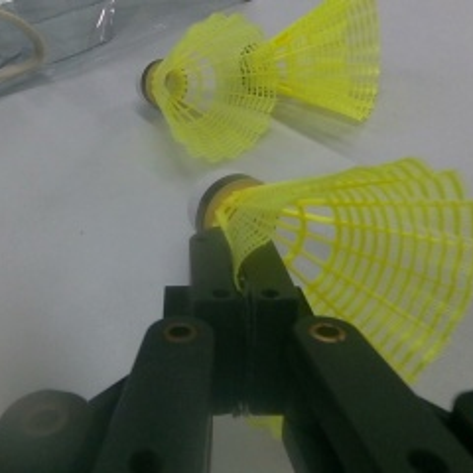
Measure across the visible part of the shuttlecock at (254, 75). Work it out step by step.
True size ≈ 11.3 cm
Opposite edges: (156, 104), (376, 41)
Apparent size = √((376 - 156)² + (104 - 41)²) = 229 px
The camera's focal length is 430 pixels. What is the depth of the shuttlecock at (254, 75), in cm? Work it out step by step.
Depth = focal length · true size / apparent size = 430 · 11.3 / 229 = 21.2 cm
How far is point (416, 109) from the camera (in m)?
0.22
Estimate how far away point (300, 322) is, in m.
0.07
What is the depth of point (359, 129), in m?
0.21
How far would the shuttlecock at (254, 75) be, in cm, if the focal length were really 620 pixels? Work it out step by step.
Depth = focal length · true size / apparent size = 620 · 11.3 / 229 = 30.6 cm
